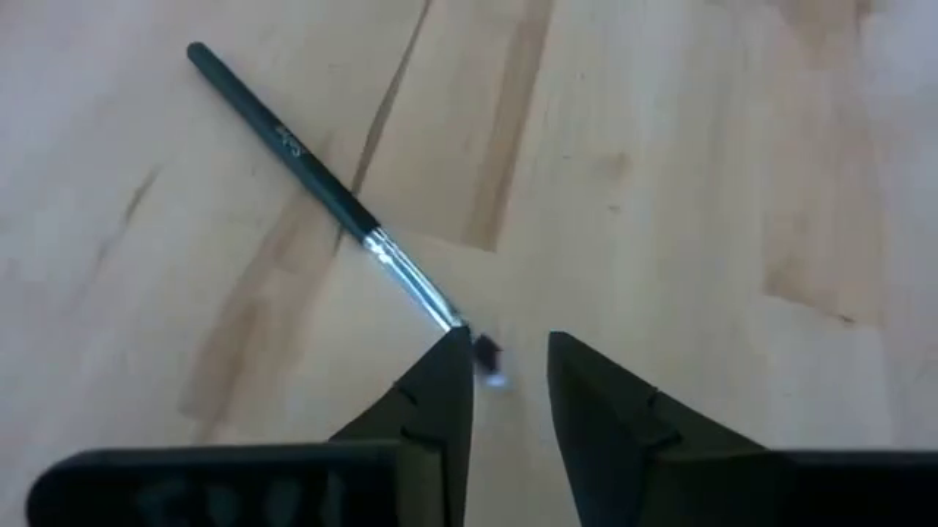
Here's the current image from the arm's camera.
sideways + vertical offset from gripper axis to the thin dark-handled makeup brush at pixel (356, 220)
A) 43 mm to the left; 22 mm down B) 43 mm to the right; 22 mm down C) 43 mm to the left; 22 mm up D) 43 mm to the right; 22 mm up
C)
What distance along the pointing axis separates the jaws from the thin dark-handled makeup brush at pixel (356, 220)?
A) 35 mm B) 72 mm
A)
